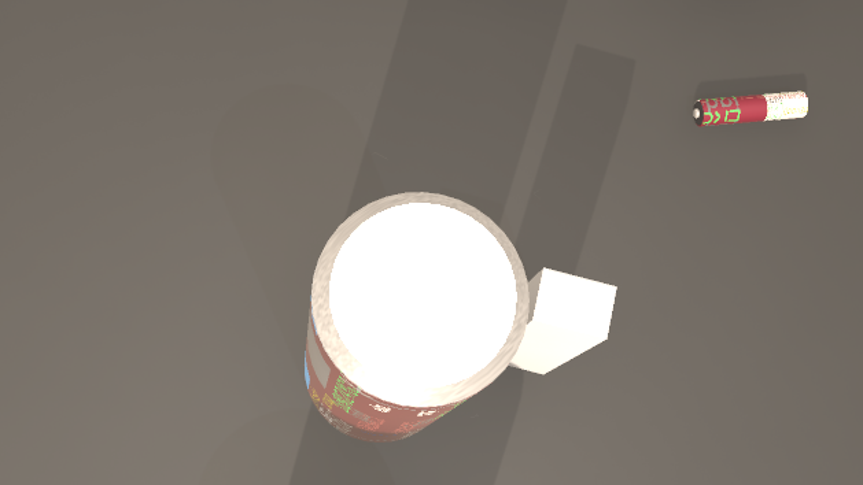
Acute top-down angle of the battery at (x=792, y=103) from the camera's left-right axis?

8 degrees

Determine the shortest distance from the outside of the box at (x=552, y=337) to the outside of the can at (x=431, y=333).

1 centimeter

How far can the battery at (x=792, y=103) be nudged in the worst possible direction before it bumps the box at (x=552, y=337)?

10 centimeters

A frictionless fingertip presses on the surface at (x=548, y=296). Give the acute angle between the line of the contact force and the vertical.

2 degrees

